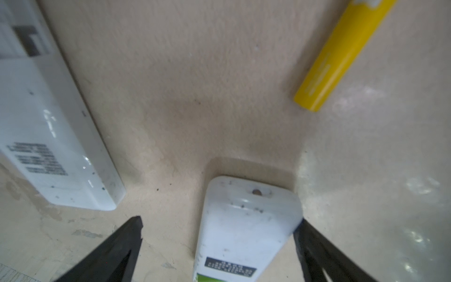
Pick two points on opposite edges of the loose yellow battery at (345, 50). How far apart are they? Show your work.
Real size: about 1.1 cm
Edge pixels: (328, 38), (355, 58)
Size in pixels = sqrt((355 - 328)^2 + (58 - 38)^2) = 34 px
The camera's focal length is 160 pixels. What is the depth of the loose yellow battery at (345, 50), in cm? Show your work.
Distance = focal length * real size / size in pixels = 160 * 1.1 / 34 = 5.2 cm
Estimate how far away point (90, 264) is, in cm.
6.2
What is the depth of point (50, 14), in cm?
6.3
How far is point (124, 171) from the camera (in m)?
0.107
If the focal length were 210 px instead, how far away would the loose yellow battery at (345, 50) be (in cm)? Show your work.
Distance = focal length * real size / size in pixels = 210 * 1.1 / 34 = 6.8 cm
